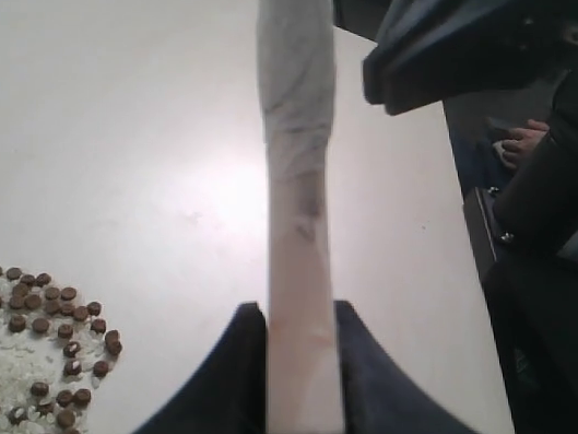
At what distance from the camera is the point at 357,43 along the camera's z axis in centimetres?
80.1

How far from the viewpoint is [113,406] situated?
0.855 ft

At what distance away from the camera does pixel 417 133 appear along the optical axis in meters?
0.621

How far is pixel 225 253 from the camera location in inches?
14.31

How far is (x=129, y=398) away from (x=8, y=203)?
14.9 centimetres

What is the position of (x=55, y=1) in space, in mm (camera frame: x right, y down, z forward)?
(-245, -225, 559)

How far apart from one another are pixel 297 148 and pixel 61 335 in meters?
0.220

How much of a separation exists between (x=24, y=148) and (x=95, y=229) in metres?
0.089

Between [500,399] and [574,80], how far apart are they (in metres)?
0.247

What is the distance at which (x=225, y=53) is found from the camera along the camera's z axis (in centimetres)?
61.1

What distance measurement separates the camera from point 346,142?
54.6 centimetres

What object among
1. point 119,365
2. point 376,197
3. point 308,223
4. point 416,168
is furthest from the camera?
point 416,168

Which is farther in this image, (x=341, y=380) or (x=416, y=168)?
(x=416, y=168)

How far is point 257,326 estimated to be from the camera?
0.337 feet

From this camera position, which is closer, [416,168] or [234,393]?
[234,393]

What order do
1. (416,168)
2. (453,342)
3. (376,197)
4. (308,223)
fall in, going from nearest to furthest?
1. (308,223)
2. (453,342)
3. (376,197)
4. (416,168)

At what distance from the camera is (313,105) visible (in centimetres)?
10.6

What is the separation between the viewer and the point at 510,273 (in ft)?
1.394

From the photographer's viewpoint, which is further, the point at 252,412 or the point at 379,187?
the point at 379,187

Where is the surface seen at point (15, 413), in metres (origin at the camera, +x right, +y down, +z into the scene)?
(-0.119, 0.085, 0.240)

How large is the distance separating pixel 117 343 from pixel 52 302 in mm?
42

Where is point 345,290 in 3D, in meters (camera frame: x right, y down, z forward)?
(0.040, 0.051, 0.377)

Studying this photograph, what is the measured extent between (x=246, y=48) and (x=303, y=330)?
1.969ft
